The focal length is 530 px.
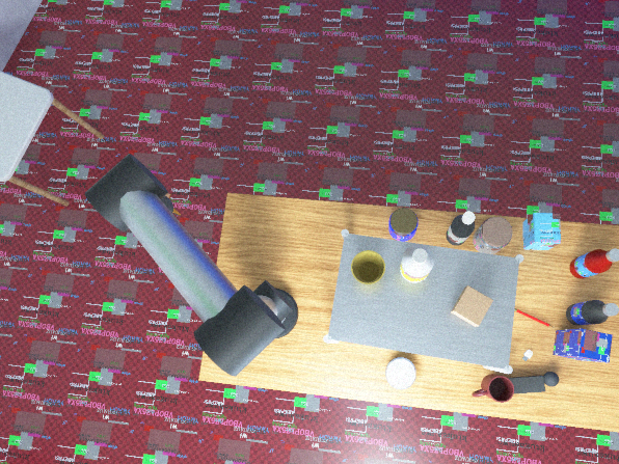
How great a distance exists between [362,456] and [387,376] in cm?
103.4

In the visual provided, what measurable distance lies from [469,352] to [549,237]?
413mm

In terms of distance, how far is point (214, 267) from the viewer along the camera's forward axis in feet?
3.273

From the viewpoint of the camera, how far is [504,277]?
1.233 metres

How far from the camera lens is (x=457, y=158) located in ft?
8.253

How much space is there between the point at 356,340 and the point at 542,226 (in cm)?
59.3

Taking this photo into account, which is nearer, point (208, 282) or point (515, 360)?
point (208, 282)

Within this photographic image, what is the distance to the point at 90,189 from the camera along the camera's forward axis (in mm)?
1087

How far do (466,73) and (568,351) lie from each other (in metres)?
1.685

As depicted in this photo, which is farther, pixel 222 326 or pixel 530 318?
pixel 530 318

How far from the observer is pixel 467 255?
125.4cm

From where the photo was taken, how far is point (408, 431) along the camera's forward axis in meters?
2.297

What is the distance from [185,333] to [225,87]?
4.079ft

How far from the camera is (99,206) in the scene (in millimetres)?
1065

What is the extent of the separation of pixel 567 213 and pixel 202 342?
80.02 inches

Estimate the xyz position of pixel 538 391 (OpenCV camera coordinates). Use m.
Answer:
(0.608, 0.425, 1.391)

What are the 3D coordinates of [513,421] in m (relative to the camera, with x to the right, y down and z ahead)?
(0.873, 0.814, 2.247)

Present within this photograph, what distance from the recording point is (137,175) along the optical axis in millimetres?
1070

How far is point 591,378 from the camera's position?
1.406 m

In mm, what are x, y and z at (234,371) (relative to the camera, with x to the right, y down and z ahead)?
(-129, 239, 922)
